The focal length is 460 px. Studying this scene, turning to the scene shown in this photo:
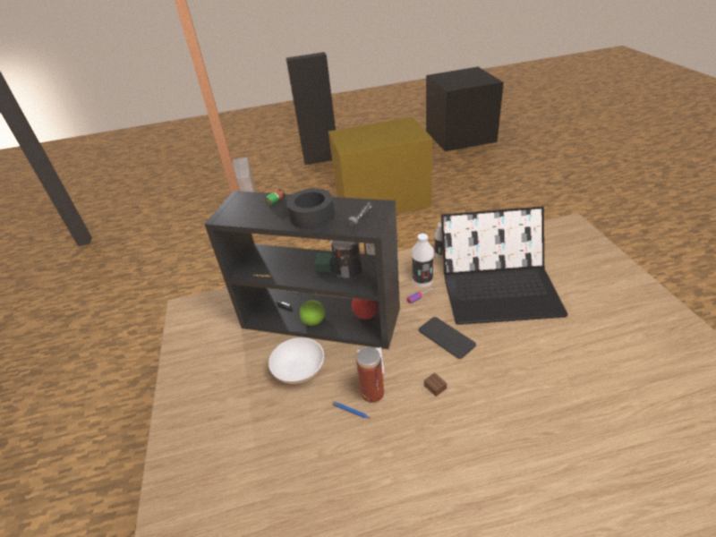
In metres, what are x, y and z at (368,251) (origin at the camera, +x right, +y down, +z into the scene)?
(0.032, -0.054, 1.444)

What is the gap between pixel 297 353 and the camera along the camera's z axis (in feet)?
4.318

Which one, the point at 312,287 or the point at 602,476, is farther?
the point at 312,287

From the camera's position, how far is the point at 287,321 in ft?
4.624

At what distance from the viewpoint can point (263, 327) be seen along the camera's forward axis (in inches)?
55.14

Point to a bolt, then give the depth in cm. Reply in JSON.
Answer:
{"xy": [358, 215], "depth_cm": 111.9}

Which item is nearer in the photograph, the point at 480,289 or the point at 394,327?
the point at 394,327

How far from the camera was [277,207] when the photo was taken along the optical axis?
4.001 ft

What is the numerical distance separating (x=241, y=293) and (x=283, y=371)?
0.271 m

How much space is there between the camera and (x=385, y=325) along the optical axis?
4.105 ft

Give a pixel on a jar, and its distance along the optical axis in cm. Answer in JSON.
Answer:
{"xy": [370, 374], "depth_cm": 110.2}

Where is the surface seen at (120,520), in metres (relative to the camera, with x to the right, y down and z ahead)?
(-0.940, 0.996, 1.833)

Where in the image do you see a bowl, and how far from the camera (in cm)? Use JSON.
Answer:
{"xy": [296, 360], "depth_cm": 130.6}

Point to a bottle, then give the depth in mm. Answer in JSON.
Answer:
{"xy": [422, 262], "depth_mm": 1438}

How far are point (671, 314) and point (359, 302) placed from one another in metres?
0.891

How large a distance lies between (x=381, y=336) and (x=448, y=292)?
0.302m

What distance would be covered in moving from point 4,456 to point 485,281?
2259 millimetres

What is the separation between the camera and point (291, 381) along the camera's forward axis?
1199 millimetres

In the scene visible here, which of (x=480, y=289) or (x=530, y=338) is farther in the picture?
(x=480, y=289)

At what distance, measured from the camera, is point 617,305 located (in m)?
1.365

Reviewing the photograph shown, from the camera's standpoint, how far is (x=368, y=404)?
3.868 ft
